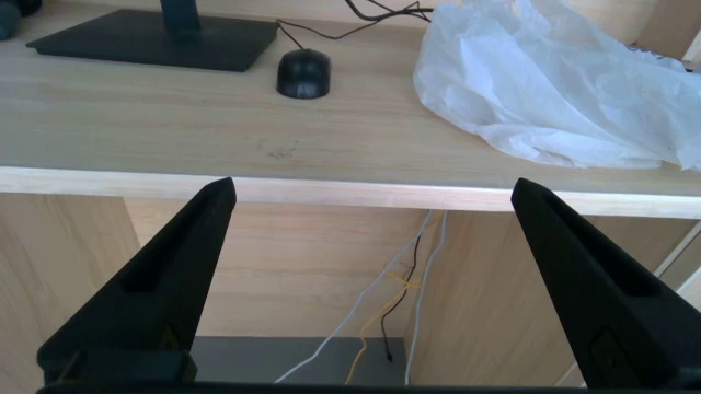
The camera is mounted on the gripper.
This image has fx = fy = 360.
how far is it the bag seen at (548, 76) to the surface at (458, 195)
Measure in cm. roughly 11.9 centimetres
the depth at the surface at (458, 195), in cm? I'd estimate 23.8 centimetres.
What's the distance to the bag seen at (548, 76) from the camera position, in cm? 26.1 centimetres.
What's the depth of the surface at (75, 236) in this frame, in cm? 66.2 centimetres or so.
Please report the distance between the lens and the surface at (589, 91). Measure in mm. About 241 millimetres.
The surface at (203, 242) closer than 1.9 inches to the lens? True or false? False
